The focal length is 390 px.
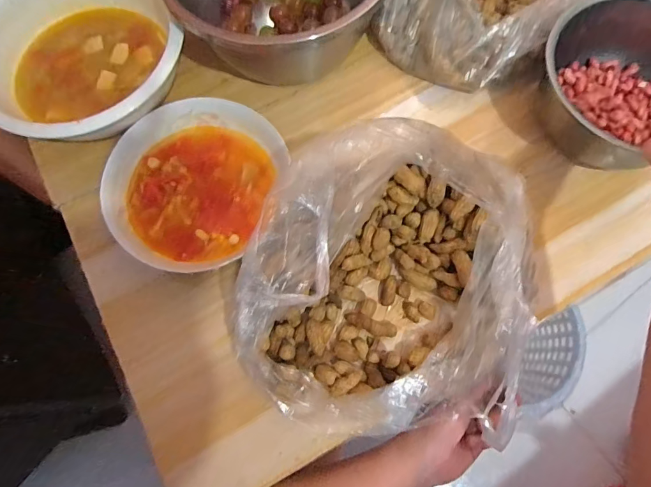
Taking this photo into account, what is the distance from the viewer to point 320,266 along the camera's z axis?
32.7 centimetres

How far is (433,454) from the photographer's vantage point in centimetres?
34.7

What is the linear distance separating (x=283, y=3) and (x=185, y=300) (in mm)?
361

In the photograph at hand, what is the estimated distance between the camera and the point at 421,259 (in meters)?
0.36

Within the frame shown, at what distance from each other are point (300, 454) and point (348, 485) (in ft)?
0.17

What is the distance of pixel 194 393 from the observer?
36.7 centimetres

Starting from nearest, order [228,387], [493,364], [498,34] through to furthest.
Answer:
[493,364]
[228,387]
[498,34]

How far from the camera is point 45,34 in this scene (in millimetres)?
452

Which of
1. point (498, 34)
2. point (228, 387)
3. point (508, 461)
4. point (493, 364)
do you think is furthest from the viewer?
point (508, 461)

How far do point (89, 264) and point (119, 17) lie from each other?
11.09 inches

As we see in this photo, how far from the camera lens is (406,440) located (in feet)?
1.16

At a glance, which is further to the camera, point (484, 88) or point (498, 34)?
point (484, 88)

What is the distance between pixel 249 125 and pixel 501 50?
27.5cm

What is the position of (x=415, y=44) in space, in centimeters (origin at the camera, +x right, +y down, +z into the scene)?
(9.9, -21.9, 44.0)

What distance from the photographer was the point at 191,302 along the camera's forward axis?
0.39 meters

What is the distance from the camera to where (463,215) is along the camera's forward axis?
13.77 inches

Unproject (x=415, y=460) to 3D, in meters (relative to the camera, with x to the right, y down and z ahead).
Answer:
(0.079, 0.192, 0.341)

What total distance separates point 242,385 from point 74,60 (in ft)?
1.31

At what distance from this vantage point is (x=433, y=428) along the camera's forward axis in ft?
1.13

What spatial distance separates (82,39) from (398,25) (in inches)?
13.97

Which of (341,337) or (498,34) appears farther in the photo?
(498,34)

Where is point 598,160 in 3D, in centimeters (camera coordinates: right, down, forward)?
(27.6, -8.3, 39.6)
